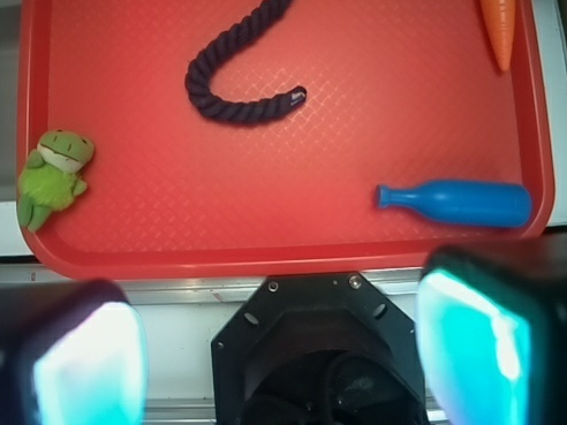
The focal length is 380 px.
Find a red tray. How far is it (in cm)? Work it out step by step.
Position in the image: (397, 230)
Endpoints: (19, 99), (539, 69)
Size in the image = sqrt((539 - 19)^2 + (99 - 69)^2) = 521 px
Physical size: about 42.3 cm
Distance from the camera = focal length * physical size / size in the image = 380 * 42.3 / 521 = 30.9 cm
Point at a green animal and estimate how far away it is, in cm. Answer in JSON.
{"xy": [53, 175], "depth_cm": 26.7}
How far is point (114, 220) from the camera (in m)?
0.293
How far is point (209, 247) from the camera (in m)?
0.293
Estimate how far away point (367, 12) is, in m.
0.314
